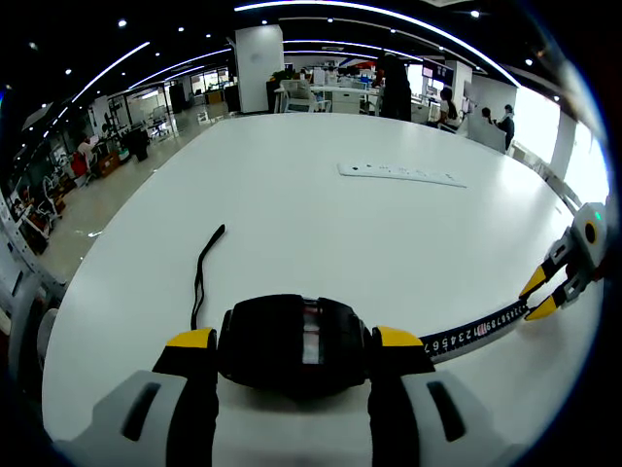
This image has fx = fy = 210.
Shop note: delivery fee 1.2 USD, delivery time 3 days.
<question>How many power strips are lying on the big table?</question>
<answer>There is one power strip on the table.</answer>
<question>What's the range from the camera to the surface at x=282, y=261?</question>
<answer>Around 205 millimeters</answer>
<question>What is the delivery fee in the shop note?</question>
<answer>The delivery fee is 1.2 USD.</answer>
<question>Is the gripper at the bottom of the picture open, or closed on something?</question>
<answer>It is partly open, with its fingers closed around a dark object.</answer>
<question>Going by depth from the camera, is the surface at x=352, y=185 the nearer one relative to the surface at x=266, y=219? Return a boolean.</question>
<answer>False</answer>
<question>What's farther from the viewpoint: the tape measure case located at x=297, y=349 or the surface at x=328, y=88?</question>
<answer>The surface at x=328, y=88</answer>
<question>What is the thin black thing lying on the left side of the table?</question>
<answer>A black strap or cord.</answer>
